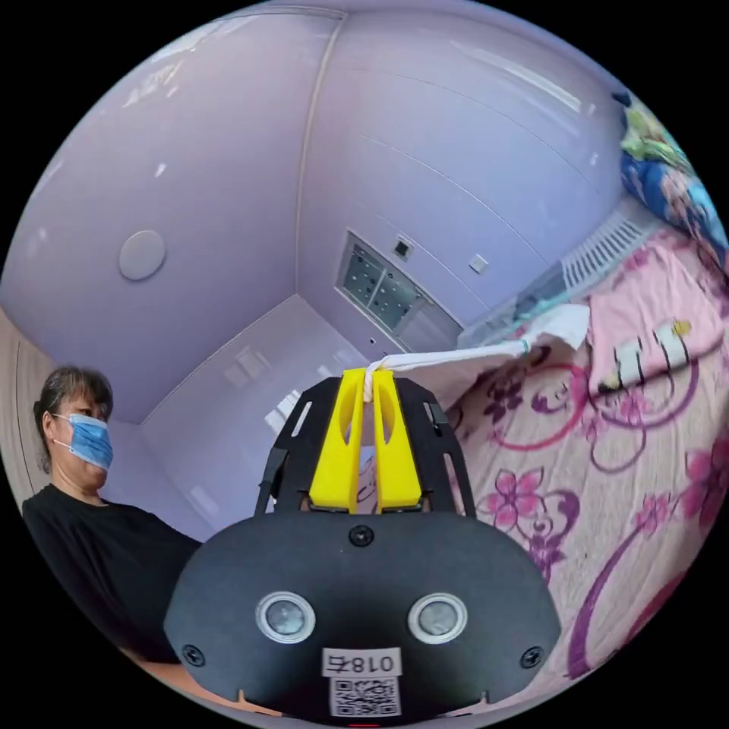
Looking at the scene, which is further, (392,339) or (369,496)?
(392,339)

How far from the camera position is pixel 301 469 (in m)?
0.066

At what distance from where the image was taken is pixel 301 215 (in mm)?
1634

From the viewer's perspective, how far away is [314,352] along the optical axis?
2549 mm

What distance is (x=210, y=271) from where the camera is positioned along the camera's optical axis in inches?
57.10

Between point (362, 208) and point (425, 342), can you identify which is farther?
point (425, 342)

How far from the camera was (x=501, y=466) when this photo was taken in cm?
27.6

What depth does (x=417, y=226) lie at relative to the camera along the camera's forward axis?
106.0 centimetres

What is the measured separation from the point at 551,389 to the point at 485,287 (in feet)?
3.087

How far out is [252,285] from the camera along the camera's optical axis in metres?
2.001

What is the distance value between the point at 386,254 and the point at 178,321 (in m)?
1.966

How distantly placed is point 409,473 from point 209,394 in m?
2.813

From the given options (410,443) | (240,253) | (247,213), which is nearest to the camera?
(410,443)

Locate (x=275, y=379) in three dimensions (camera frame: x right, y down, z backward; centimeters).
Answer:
(-107.0, 9.0, -235.7)

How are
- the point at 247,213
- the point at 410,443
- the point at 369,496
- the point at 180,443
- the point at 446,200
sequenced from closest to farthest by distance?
the point at 410,443, the point at 369,496, the point at 446,200, the point at 247,213, the point at 180,443

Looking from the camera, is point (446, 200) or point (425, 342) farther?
point (425, 342)

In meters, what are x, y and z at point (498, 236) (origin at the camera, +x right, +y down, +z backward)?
(0.626, -0.642, -0.785)

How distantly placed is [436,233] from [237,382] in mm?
2449

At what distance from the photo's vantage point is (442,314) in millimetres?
1398

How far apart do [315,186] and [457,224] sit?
3.936 ft

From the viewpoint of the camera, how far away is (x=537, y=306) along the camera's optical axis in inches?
22.64

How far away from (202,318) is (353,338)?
170.4 cm

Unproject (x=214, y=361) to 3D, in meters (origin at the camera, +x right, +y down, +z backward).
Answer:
(-1.888, -0.120, -2.253)
